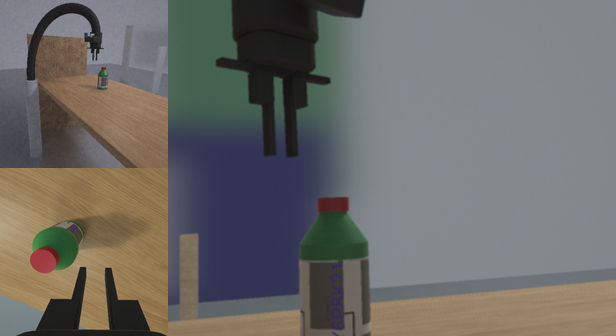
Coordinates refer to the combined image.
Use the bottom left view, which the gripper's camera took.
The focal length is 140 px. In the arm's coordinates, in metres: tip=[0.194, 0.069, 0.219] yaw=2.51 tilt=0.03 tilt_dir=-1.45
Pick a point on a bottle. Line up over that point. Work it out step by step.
Bottle: pixel (56, 247)
Where the gripper would land: (98, 233)
Offset right in the picture ≈ -0.052 m
Offset up in the picture ≈ 0.004 m
Picture right, in the arm's axes = (cos(yaw), sin(yaw)) = (cos(2.51), sin(2.51)) = (-0.807, 0.590)
Picture up, in the arm's axes = (-sin(yaw), cos(yaw)) = (-0.590, -0.807)
Move = offset right × picture right + offset up × picture up = -0.052 × (-0.807, 0.590) + 0.004 × (-0.590, -0.807) = (0.040, -0.034) m
New position = tip + move = (0.194, 0.069) + (0.040, -0.034) = (0.234, 0.035) m
Distance to move = √(0.040² + (-0.034)²) = 0.052 m
Already lined up (within 0.02 m)? 0.052 ≥ 0.02, so no
